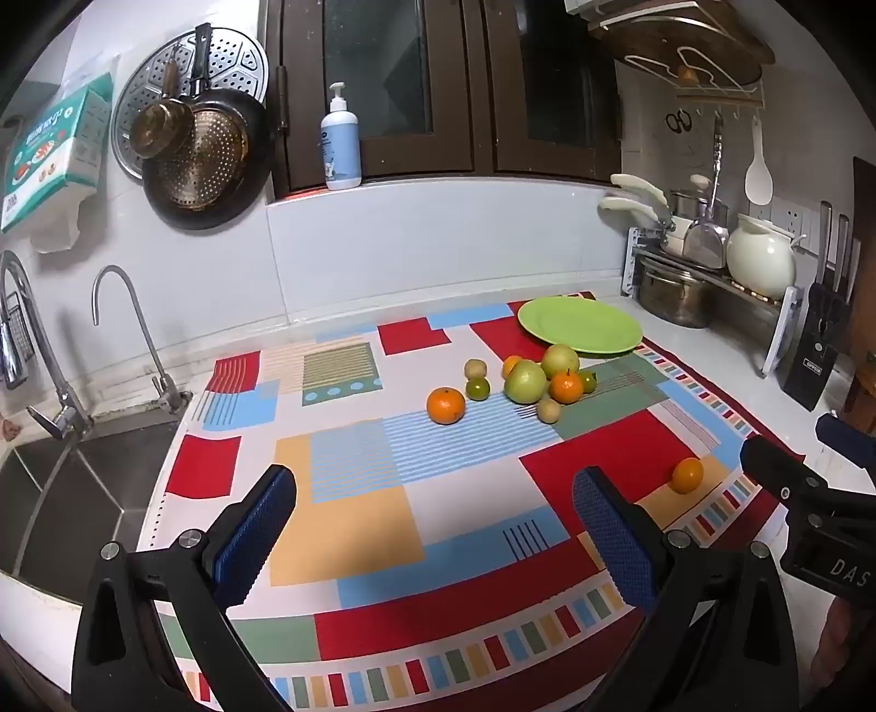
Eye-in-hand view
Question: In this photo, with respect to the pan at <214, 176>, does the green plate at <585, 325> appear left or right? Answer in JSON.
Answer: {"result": "right"}

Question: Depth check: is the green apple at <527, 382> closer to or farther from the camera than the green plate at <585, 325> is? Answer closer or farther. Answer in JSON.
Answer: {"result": "closer"}

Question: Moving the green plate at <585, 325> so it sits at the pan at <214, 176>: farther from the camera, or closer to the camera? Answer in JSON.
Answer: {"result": "closer"}

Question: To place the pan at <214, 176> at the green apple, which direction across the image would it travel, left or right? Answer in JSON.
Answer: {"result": "right"}

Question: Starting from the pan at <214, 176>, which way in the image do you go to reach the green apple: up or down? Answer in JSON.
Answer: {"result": "down"}

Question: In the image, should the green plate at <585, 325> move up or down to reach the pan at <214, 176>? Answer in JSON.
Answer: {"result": "up"}

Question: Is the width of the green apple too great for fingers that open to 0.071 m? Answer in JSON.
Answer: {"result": false}

